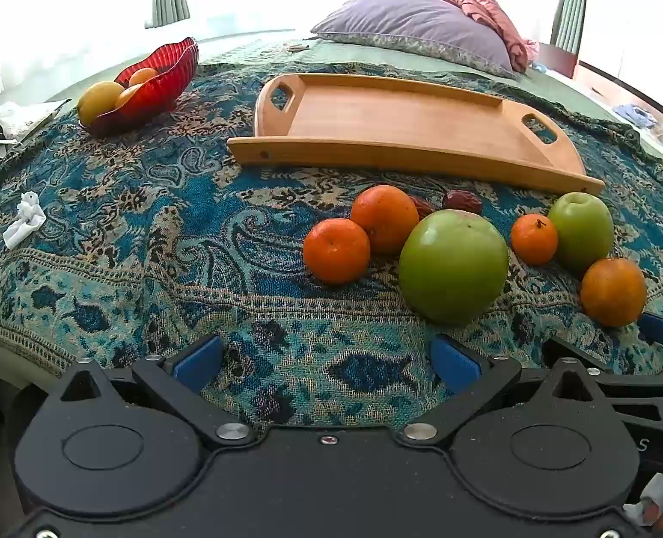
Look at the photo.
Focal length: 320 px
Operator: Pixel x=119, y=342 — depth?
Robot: 5.3 inches.
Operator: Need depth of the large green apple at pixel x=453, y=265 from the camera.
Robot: 5.1 inches.
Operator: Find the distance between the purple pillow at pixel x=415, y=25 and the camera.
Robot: 29.1 inches.
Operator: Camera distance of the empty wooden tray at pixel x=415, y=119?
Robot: 12.8 inches.
